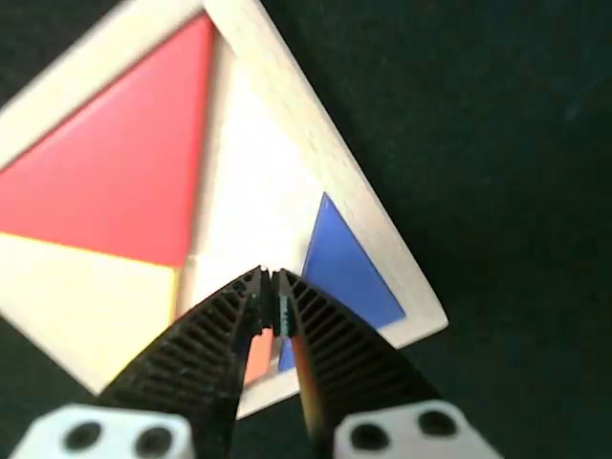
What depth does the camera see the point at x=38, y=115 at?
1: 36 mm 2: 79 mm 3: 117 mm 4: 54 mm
3
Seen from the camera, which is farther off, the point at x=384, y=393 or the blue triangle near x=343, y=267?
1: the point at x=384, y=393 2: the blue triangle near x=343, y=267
2
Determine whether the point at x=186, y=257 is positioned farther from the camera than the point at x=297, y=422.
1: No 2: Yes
1
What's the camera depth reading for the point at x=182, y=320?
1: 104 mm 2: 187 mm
1
